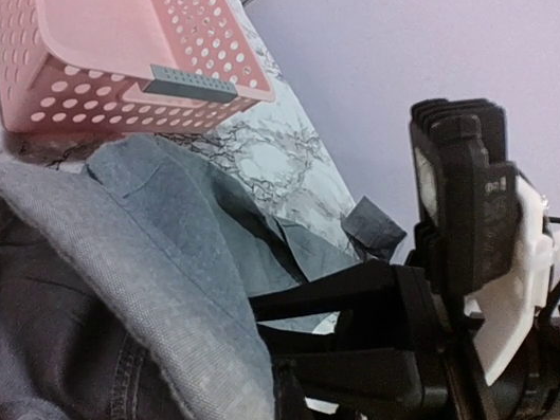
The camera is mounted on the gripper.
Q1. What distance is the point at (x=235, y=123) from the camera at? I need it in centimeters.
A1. 39.2 cm

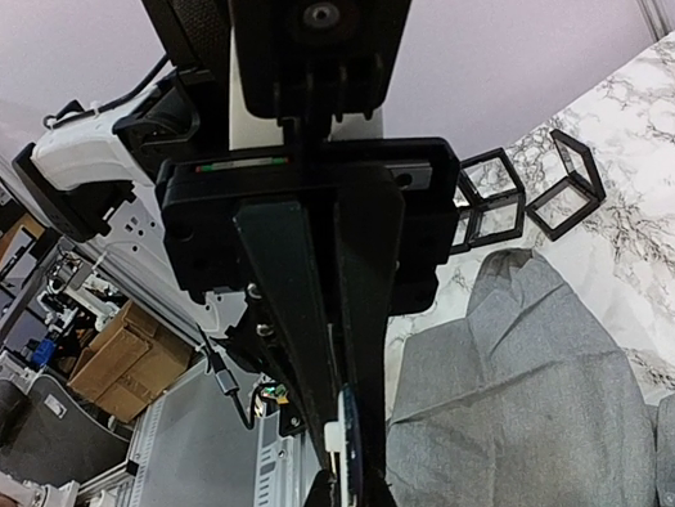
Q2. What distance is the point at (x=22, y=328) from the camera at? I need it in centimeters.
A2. 311.8 cm

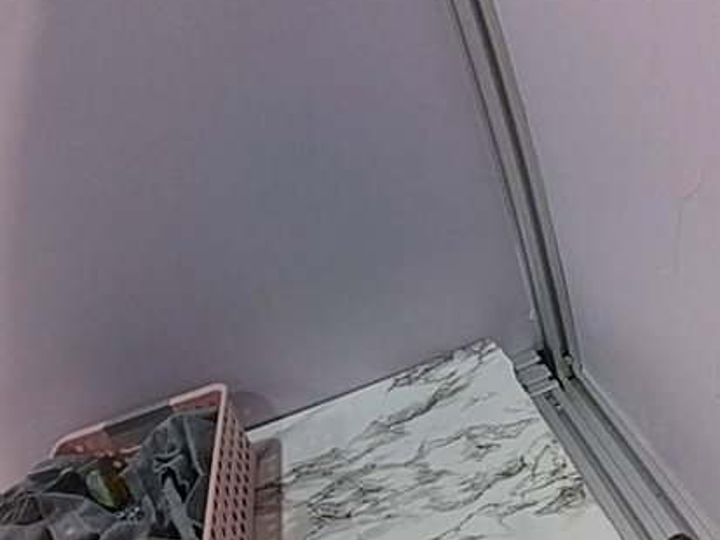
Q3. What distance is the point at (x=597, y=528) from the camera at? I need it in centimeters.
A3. 35.6 cm

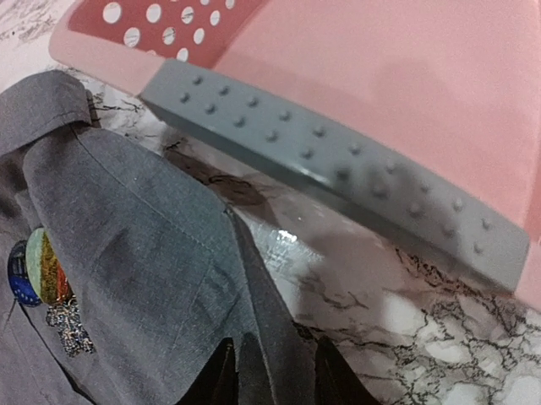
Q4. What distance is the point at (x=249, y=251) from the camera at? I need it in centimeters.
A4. 11.5 cm

